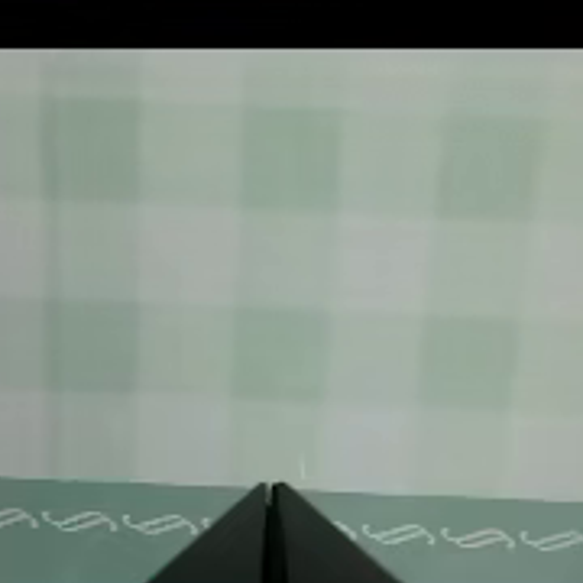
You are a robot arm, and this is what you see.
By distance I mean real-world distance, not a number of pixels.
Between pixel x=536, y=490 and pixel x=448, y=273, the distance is 11.2 cm.
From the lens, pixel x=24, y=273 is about 31.8 cm away.
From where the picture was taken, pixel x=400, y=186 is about 32.0 cm away.
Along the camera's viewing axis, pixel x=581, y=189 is 32.4 cm out.
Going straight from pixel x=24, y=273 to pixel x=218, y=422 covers 10.7 cm.
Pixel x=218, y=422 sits 33.2 cm from the camera.
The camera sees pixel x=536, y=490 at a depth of 34.3 cm.
